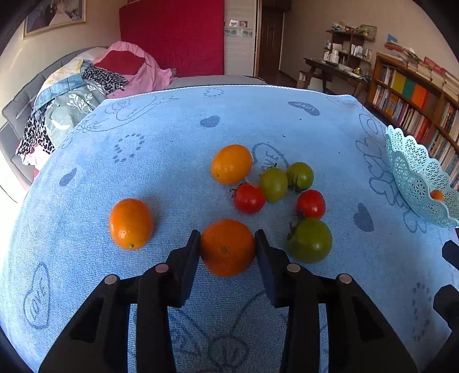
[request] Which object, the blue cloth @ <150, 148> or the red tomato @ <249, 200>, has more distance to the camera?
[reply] the blue cloth
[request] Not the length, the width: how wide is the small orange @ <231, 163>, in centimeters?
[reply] roughly 4.3 cm
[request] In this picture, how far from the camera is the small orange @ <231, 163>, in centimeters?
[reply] roughly 16.1 cm
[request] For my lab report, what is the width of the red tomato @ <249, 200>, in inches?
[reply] roughly 1.1 in
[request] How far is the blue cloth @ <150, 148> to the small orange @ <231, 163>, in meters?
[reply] roughly 0.122 m
